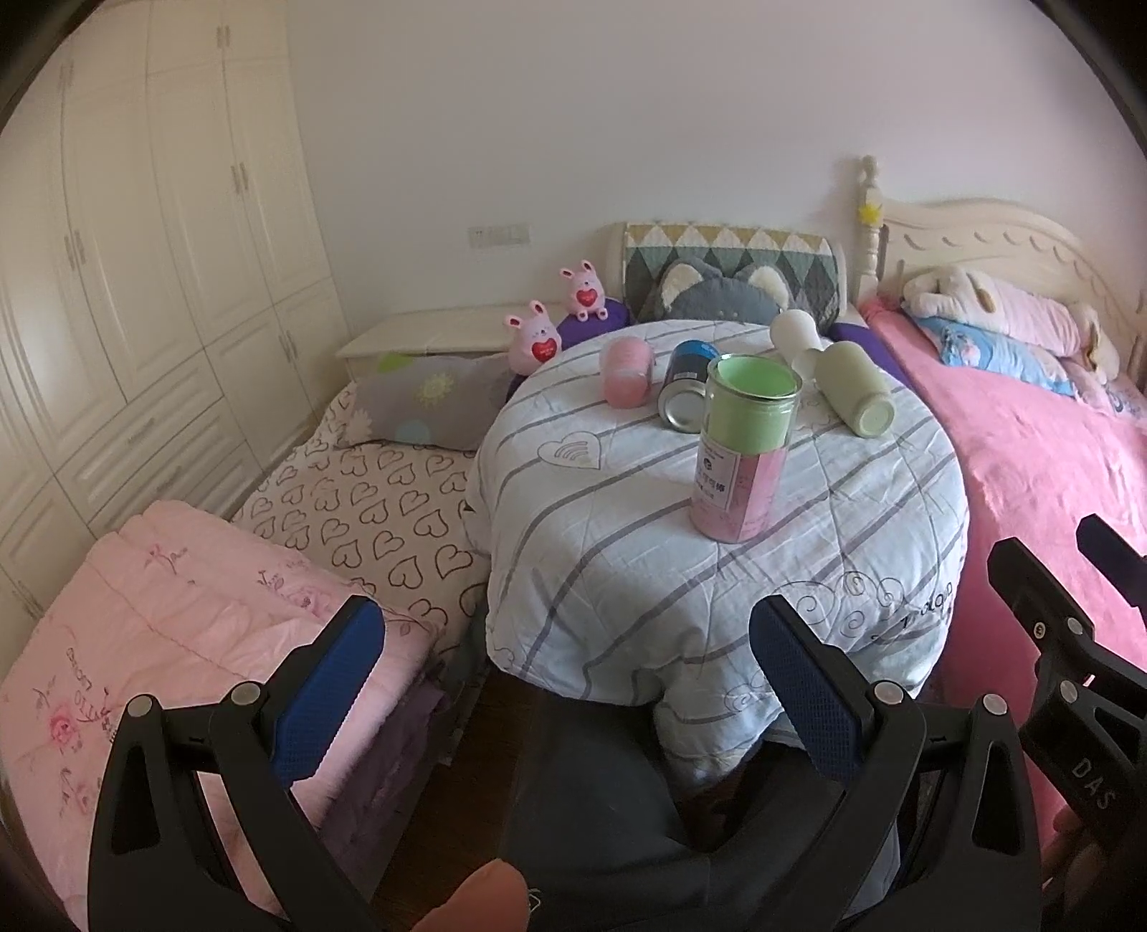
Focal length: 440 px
Would the pale green cup at pixel (750, 393) take up more of the picture if it were relocated to the pink cup at pixel (627, 360)'s position?

no

Sliding the camera sideways to centre the pale green cup at pixel (750, 393), which way should it move, left or right?

right

Is there more horizontal room between the pale green cup at pixel (750, 393) and the left edge of the photo than between it and the right edge?

yes

